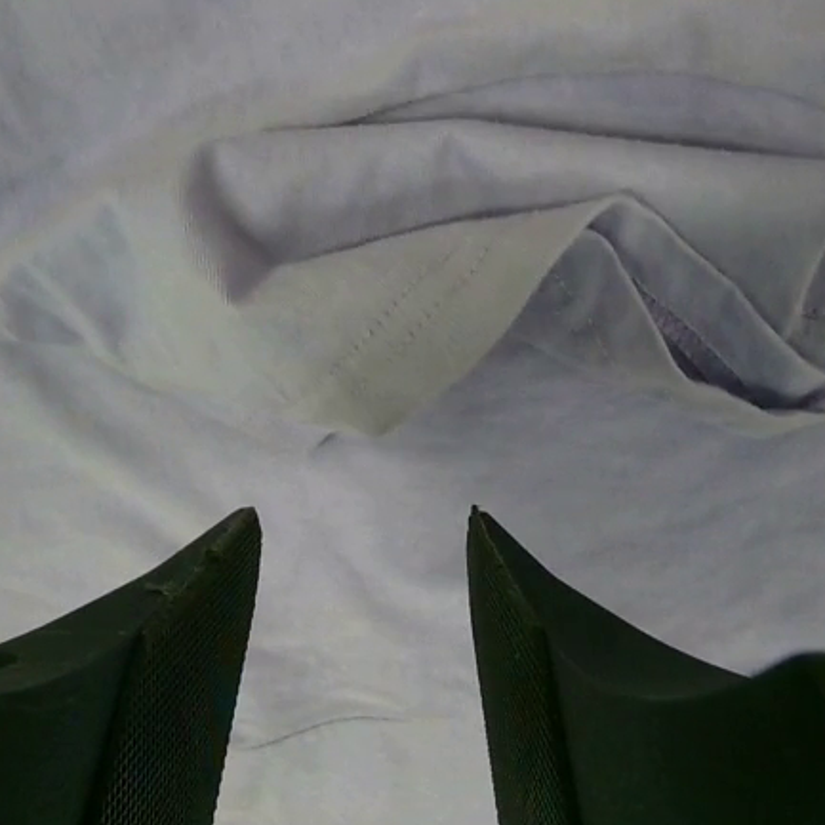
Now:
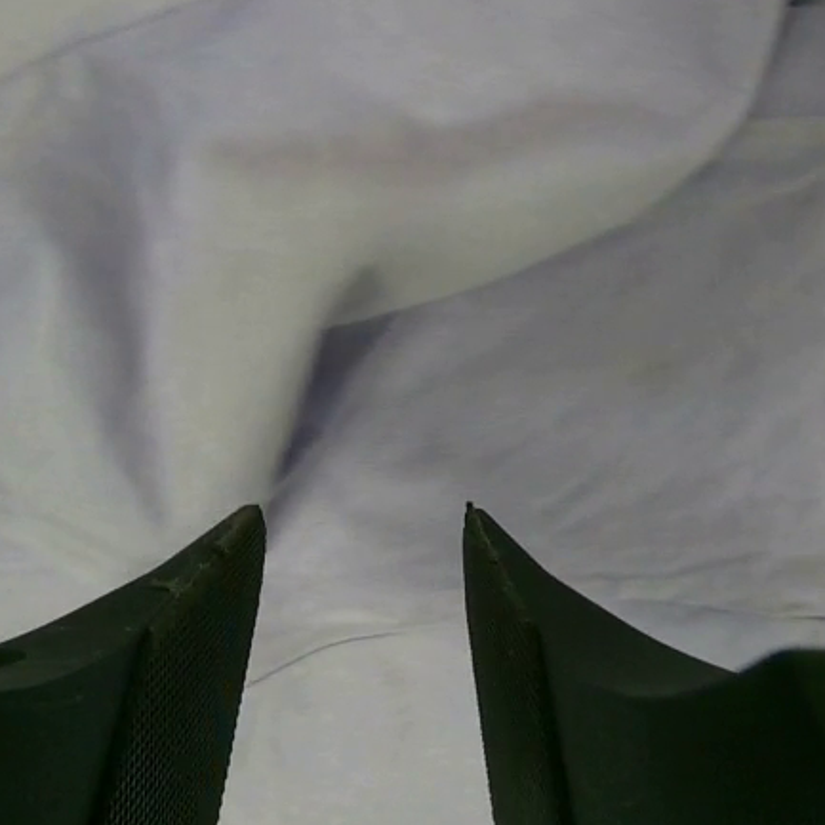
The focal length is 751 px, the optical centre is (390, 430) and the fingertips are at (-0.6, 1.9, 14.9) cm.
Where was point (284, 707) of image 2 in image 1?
[295, 766]
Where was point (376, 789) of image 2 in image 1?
out of view
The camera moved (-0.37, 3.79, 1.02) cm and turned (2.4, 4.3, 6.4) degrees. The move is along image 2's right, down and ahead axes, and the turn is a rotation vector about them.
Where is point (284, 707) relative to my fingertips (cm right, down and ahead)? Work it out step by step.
In image 1: (295, 766)
Lens distortion: small
Without the rotation = (295, 766) rotated by (-2.4, -4.3, -6.4) degrees = (276, 820)
Shift in y = 820 - 707 = 113 px
Pixels from centre = 820 - 430 = 390 px
Depth = (focal length * move down - pixels from centre * move ahead) / shift = (751 * 3.79 - 390 * 1.02) / 113 = (2846.29 - 397.8) / 113 = 2448.49 / 113 = 21.7 cm
Right of the camera = (x - centre x) * depth / focal length = (284 - 390) * 21.7 / 751 = -3.1 cm
Down from the camera = (y - centre y) * depth / focal length = (707 - 430) * 21.7 / 751 = 8.0 cm
Offset = (right, down, depth) - fingertips = (-3.1, 8.0, 21.7) - (-0.6, 1.9, 14.9) = (-2.5, 6.1, 6.8) cm
Would closing now pinch that exact spot? no
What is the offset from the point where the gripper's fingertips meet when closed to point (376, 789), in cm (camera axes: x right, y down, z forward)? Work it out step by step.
In image 1: out of view, so can't triangulate
Depth: about 22.3 cm
Right of the camera = (x - centre x) * depth / focal length = (376 - 390) * 22.3 / 751 = -0.4 cm
Down from the camera = (y - centre y) * depth / focal length = (789 - 430) * 22.3 / 751 = 10.7 cm
Offset = (right, down, depth) - fingertips = (-0.4, 10.7, 22.3) - (-0.6, 1.9, 14.9) = (0.2, 8.8, 7.4) cm
Would closing now pinch that exact spot? no
